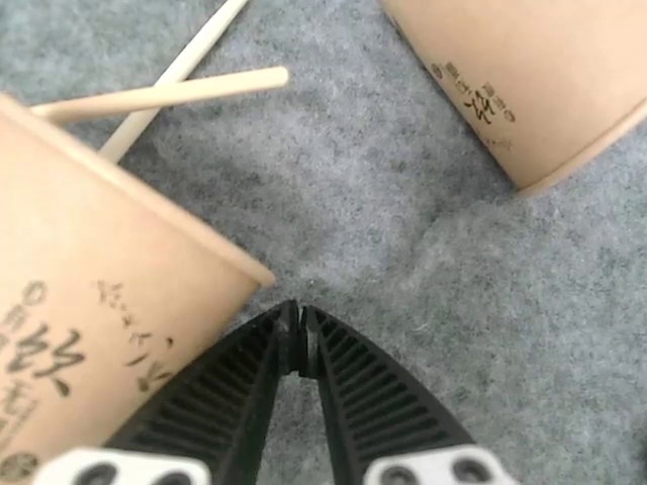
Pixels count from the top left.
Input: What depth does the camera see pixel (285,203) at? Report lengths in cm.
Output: 14.8
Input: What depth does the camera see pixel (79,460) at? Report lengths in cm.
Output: 7.0
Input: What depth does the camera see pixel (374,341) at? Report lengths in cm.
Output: 14.4
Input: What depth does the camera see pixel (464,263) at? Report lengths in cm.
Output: 15.8
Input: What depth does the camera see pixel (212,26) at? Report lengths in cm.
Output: 14.7
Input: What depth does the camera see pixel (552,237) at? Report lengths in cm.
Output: 16.8
